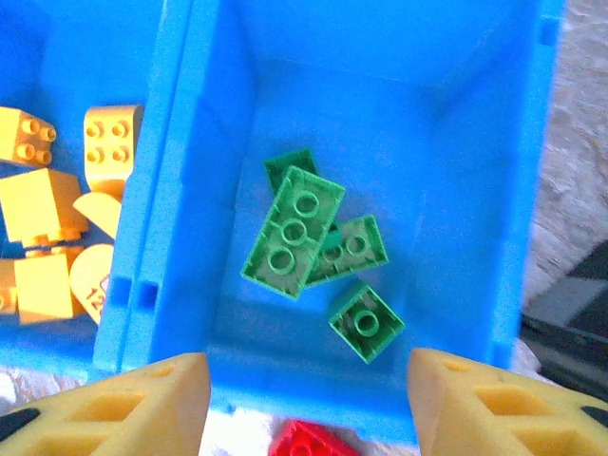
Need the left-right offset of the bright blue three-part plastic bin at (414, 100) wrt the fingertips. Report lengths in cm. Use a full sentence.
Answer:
Seen from the wrist camera, the bright blue three-part plastic bin at (414, 100) is offset from the fingertips by 8 cm right.
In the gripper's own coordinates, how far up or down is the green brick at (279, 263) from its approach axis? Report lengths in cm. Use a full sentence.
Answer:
For the arm to point straight at the green brick at (279, 263), its up/down shift in gripper coordinates is 3 cm down.
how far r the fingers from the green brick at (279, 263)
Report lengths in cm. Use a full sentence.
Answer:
The Euclidean distance from the gripper fingertips to the green brick at (279, 263) is 10 cm.
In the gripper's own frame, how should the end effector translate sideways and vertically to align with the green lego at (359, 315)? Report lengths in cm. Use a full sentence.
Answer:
In the gripper's frame, pointing the fingers straight at the green lego at (359, 315) calls for a shift of 3 cm right and 6 cm down.
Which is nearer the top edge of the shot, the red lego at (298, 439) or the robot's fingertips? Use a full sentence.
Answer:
The robot's fingertips are closer to the top edge than the red lego at (298, 439).
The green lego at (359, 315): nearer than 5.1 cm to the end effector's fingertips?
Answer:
no
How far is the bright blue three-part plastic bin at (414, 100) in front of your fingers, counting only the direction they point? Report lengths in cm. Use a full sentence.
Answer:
The approach-axis offset between the TCP and the bright blue three-part plastic bin at (414, 100) is 20 cm.
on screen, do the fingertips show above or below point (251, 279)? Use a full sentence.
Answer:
The fingertips appear below point (251, 279) in the picture.
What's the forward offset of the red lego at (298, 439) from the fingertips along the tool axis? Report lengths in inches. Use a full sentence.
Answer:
Projected onto the approach axis, the distance from the fingertips to the red lego at (298, 439) comes to 3 in.
